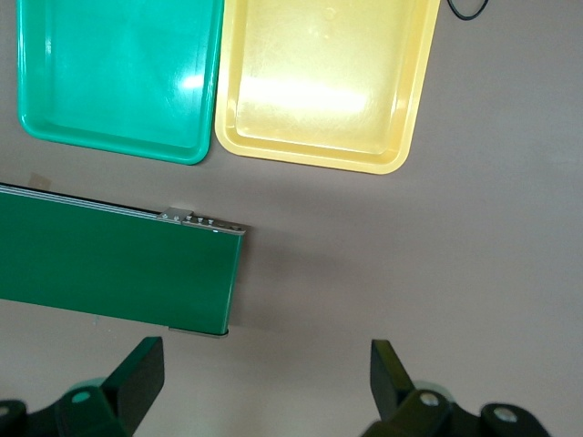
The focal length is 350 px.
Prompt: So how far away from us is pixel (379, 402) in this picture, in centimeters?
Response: Depth: 13.3 centimeters.

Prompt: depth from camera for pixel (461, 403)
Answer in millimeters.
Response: 613 millimeters, roughly.

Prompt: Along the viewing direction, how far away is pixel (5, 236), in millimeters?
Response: Roughly 454 millimeters.

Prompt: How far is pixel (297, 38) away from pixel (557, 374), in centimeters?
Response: The distance is about 69.2 centimeters.

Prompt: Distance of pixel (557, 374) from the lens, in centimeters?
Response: About 60.2 centimeters from the camera.

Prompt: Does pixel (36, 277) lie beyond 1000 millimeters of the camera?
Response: nope

